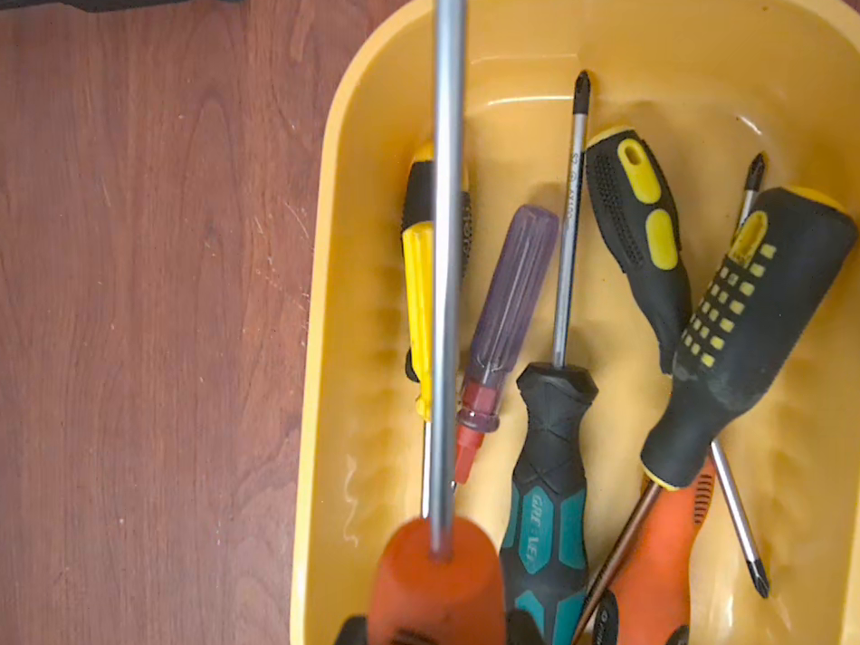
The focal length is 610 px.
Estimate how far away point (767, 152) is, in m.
0.218
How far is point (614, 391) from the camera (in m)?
0.237
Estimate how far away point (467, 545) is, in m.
0.076
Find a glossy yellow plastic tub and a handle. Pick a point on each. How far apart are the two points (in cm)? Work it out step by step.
Glossy yellow plastic tub: pixel (732, 62), depth: about 20.0 cm
Handle: pixel (545, 565), depth: about 21.6 cm
Gap in the image plane: about 17.1 cm
Depth gap = 21.6 - 20.0 = 1.6 cm
Straight-line distance = sqrt(gap in the image plane^2 + depth gap^2) = sqrt(17.1^2 + 1.6^2) = 17.2 cm
